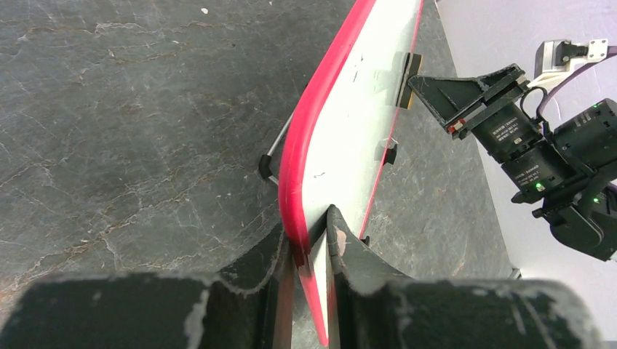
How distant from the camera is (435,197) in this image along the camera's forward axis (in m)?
0.573

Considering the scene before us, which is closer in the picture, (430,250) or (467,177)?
(430,250)

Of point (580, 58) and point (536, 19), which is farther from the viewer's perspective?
point (536, 19)

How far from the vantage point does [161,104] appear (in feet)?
0.911

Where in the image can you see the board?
[356,69]

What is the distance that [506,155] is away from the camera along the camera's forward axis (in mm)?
365

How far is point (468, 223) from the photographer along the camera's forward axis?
2.118 ft

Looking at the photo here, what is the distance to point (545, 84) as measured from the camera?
35.7 cm

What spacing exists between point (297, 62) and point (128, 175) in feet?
0.803

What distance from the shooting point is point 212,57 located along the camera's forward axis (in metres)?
0.321

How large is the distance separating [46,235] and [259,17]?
0.995ft

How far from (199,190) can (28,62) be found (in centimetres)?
15.1

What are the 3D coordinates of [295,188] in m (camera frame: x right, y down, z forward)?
(-0.006, 0.004, 0.099)

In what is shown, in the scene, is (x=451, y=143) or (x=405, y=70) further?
(x=451, y=143)

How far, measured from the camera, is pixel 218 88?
12.55 inches

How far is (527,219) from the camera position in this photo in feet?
2.430

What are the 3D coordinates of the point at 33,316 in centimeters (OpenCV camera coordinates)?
(-2.8, 1.4, 3.2)

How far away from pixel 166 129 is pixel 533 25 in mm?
775
